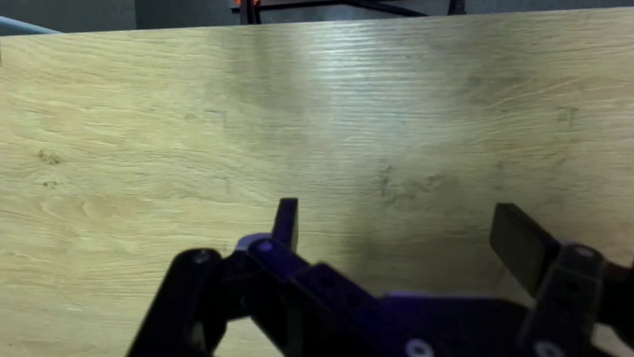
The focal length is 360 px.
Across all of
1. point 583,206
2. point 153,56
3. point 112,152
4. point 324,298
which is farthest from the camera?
point 112,152

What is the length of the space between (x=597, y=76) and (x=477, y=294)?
18.6 centimetres

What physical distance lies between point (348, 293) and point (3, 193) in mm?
443

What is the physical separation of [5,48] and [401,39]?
1.231 feet

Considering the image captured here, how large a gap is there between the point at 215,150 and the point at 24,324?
304 mm

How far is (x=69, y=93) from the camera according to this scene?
345mm

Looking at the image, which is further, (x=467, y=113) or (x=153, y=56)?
(x=153, y=56)

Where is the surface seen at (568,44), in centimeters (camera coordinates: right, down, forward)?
(17.9, -9.7, 26.1)

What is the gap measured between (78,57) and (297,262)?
34.6 cm

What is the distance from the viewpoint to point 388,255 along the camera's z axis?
308mm

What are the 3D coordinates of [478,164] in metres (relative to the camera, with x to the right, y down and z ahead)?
(0.125, -0.012, 0.284)

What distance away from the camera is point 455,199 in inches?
11.46

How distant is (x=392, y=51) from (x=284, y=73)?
8.9 centimetres

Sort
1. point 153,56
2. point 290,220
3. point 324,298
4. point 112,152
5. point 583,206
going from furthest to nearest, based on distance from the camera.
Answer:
point 112,152
point 153,56
point 583,206
point 290,220
point 324,298

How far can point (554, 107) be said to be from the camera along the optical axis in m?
0.268

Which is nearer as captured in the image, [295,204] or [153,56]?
[295,204]

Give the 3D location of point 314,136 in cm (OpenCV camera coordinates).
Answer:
(-0.4, -3.7, 30.5)

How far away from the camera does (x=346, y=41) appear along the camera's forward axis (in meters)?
0.289

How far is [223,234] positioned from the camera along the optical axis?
0.335 meters

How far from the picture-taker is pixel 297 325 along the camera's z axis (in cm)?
9.8

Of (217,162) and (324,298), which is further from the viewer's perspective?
(217,162)

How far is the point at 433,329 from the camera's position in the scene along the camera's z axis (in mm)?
78

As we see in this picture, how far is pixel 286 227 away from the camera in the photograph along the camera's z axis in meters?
0.129
